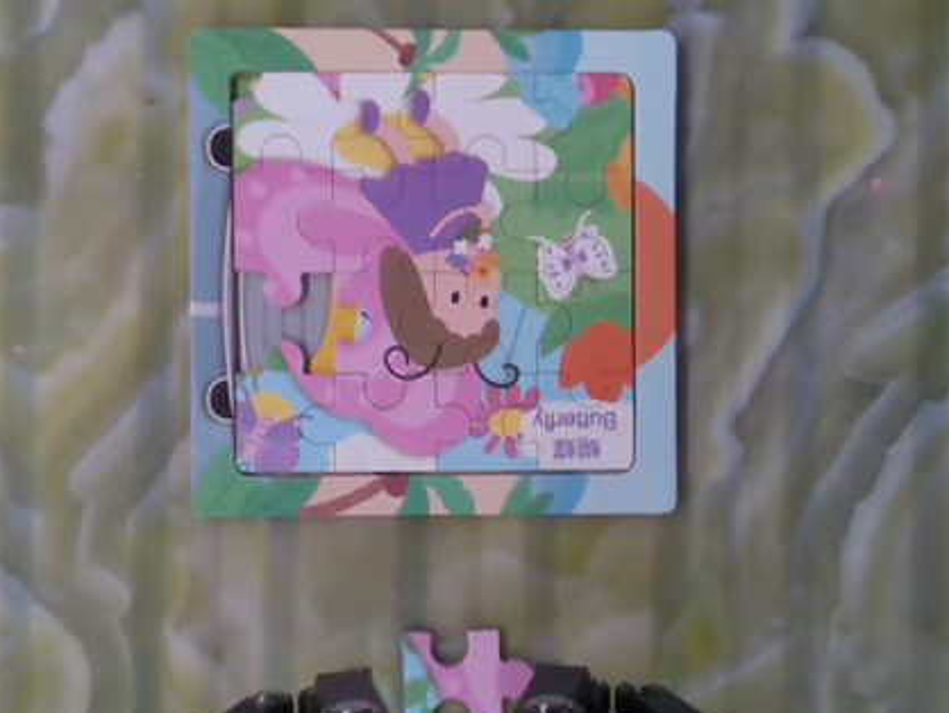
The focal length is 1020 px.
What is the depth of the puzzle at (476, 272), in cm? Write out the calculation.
True span ≈ 14.5 cm
Edges: (194, 272), (673, 272)
Span in pixels = 673 - 194 = 479 px
Depth = focal length · true span / span in pixels = 1020 · 14.5 / 479 = 30.9 cm
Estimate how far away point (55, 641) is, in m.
0.31
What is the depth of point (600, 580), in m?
0.32
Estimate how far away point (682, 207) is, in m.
0.32
